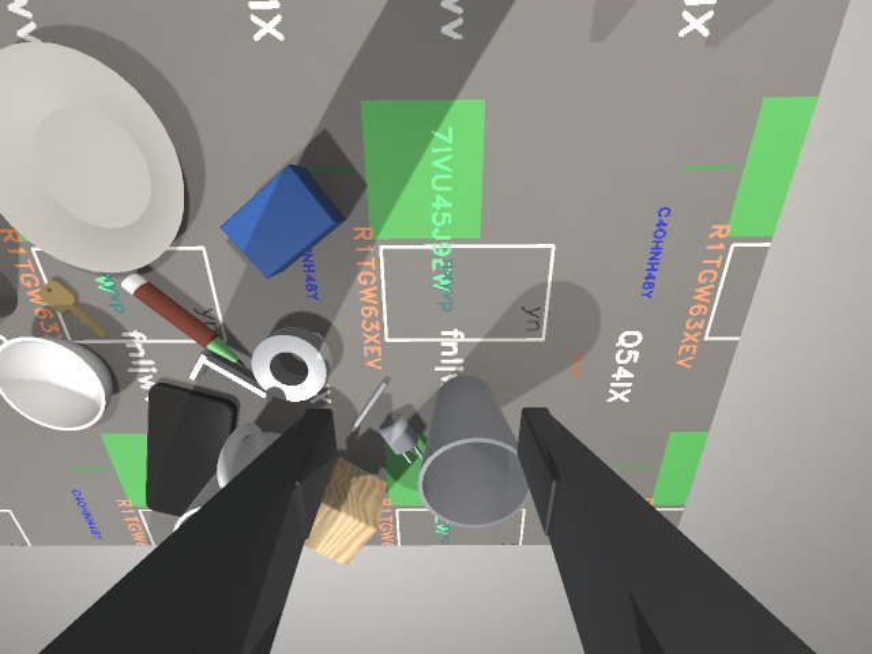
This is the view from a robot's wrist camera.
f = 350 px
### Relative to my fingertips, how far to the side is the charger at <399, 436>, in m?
Roughly 0.026 m left.

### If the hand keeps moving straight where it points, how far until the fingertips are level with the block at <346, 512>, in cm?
13.7 cm from the fingertips.

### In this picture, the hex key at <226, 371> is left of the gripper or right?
Left, no doubt.

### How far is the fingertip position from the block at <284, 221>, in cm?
It's 19.5 cm.

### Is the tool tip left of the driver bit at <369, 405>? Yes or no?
no

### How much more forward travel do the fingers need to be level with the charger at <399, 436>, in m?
Something like 0.173 m.

